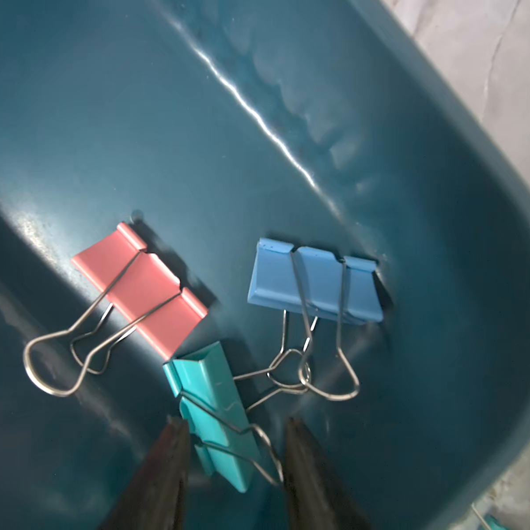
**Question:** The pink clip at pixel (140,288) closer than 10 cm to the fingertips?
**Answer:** yep

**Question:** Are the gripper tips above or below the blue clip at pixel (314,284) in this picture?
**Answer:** below

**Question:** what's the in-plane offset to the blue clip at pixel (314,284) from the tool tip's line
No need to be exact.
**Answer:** right 3 cm / up 3 cm

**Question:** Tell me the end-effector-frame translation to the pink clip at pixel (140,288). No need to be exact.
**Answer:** left 4 cm / up 3 cm / forward 4 cm

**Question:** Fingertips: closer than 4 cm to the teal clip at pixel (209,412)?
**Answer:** yep

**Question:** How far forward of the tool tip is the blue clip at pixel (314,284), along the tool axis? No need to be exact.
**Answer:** approximately 4 cm

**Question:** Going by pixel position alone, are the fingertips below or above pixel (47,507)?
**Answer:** above

